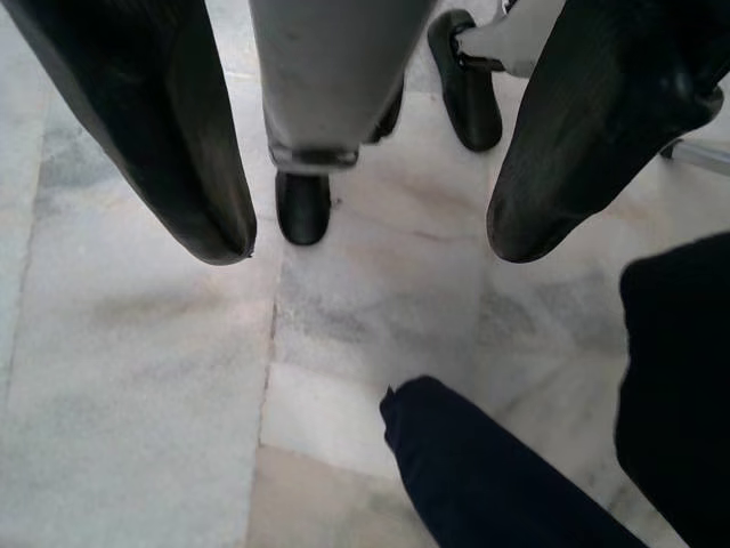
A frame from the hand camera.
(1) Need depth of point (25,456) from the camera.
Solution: 22.0 inches.
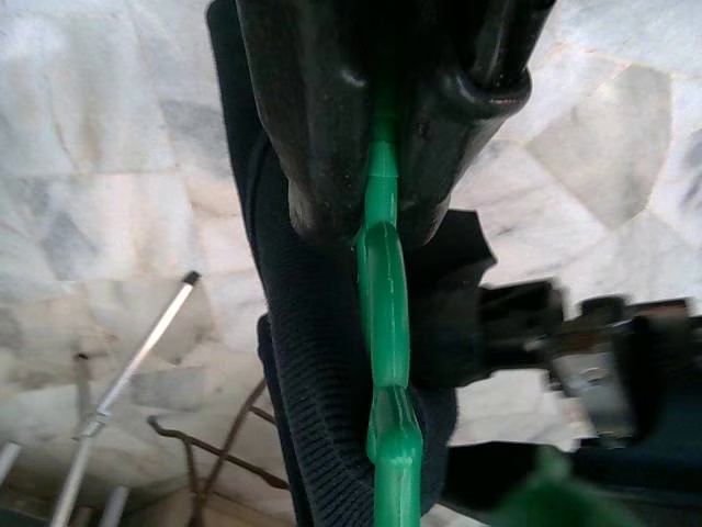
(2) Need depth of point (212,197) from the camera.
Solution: 34.8 inches.
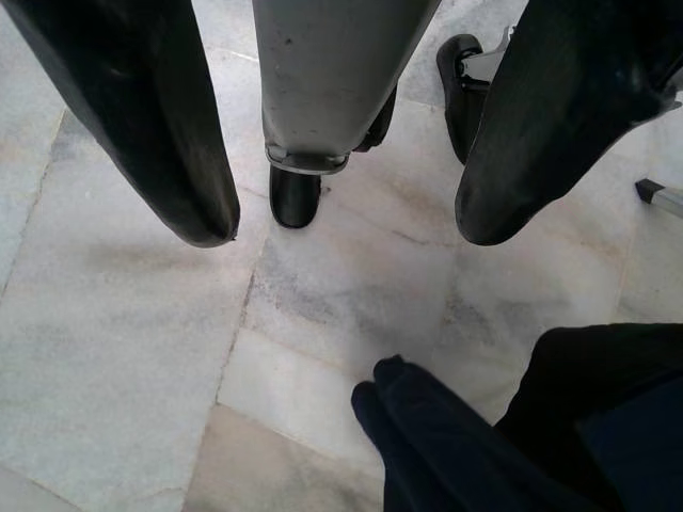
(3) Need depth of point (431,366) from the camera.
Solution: 24.0 inches.
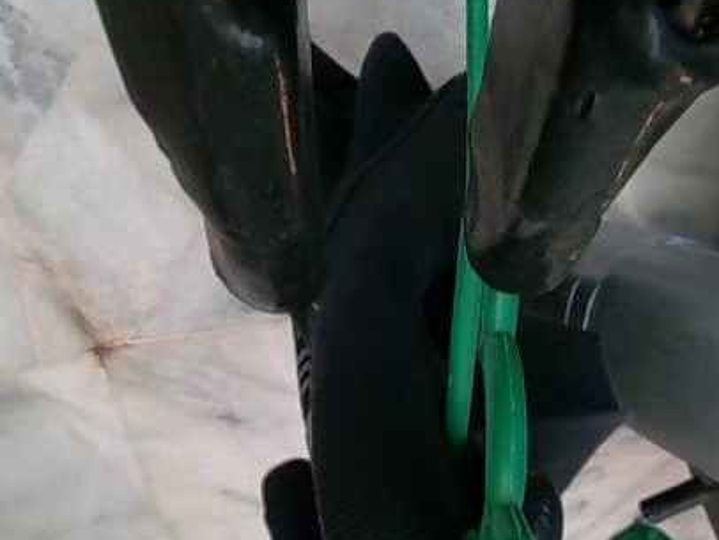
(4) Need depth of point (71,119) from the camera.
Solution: 32.3 inches.
